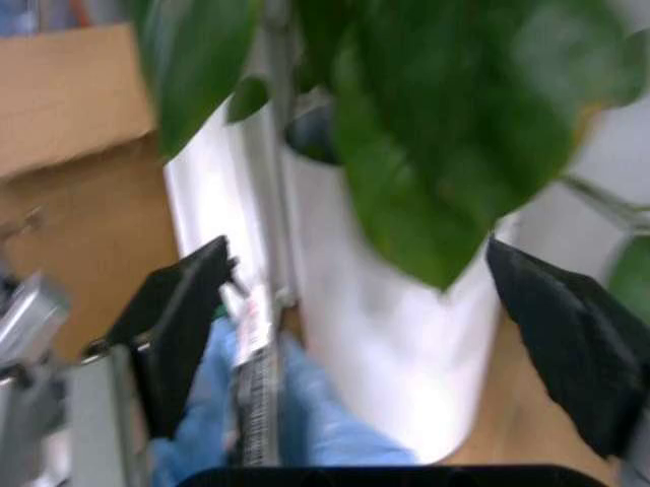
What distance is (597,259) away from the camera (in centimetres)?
71.1

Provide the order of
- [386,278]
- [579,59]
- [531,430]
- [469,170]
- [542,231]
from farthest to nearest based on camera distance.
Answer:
[542,231] > [531,430] > [386,278] > [469,170] > [579,59]

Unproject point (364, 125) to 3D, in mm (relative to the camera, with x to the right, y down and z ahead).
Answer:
(36, -80, 287)

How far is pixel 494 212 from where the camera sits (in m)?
0.25

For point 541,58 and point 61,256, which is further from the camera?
point 61,256

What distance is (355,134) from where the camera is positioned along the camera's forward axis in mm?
289

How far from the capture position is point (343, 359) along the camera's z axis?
0.52 metres

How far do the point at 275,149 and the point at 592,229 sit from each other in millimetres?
703

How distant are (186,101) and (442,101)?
18.6 centimetres

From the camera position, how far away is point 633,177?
636 millimetres

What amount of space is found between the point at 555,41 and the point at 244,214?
1.950 feet

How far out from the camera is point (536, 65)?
0.20 m

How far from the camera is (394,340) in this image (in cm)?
45.0

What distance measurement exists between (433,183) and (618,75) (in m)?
0.12

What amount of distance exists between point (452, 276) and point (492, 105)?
12.5cm

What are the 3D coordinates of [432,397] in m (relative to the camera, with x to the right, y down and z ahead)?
(0.162, 0.167, 0.485)

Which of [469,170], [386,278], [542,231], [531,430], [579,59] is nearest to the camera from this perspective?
[579,59]

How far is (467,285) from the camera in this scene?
0.42 meters

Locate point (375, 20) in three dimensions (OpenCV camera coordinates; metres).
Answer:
(0.042, -0.134, 0.257)

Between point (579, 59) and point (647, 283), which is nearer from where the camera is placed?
point (579, 59)

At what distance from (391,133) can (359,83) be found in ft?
0.14

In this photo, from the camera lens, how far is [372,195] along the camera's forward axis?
298mm

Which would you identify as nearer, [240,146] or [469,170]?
[469,170]
